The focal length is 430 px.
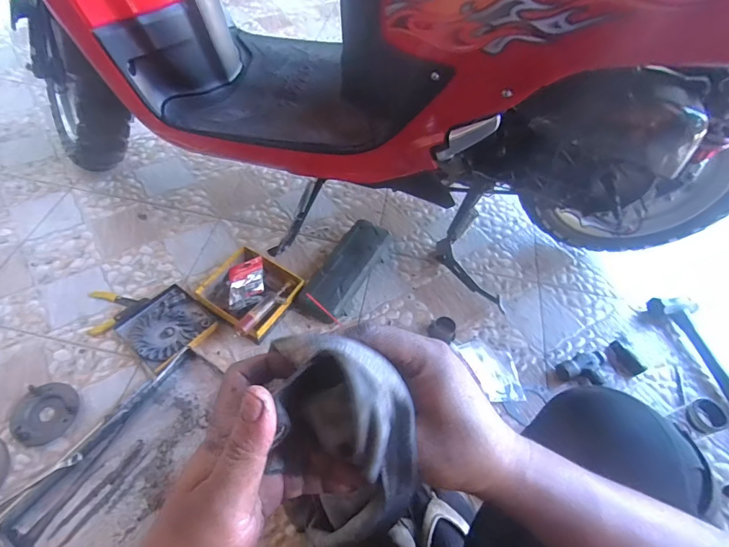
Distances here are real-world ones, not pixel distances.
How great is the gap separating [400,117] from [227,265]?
49.2cm

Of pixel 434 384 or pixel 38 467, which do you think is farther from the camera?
pixel 38 467

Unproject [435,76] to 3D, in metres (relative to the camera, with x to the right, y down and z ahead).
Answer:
(0.103, -0.290, 0.631)

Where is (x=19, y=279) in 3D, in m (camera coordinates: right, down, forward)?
(-0.757, 0.013, 0.896)

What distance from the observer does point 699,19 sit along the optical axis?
938 millimetres

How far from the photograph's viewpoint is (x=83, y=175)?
3.613 feet

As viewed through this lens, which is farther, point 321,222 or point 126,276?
point 321,222

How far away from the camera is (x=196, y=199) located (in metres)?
1.09

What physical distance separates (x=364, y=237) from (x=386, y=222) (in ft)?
0.45

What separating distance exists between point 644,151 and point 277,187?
827 mm

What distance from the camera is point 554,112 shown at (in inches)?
29.70

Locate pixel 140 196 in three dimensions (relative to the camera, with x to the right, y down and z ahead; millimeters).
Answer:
(-580, -200, 1076)

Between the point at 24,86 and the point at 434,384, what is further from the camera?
the point at 24,86

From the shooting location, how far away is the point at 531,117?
779 millimetres

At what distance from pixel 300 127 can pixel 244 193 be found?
358mm

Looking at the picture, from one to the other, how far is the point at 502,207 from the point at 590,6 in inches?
27.05

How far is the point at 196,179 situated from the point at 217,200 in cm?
10.0

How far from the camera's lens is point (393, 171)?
87.9cm

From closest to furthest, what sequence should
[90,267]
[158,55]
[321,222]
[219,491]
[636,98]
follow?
[219,491] < [636,98] < [158,55] < [90,267] < [321,222]

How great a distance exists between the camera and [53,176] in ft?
3.58

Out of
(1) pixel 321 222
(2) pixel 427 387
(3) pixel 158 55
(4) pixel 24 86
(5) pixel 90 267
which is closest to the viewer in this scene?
(2) pixel 427 387

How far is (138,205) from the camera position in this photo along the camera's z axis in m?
1.06

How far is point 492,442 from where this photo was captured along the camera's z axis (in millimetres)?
247
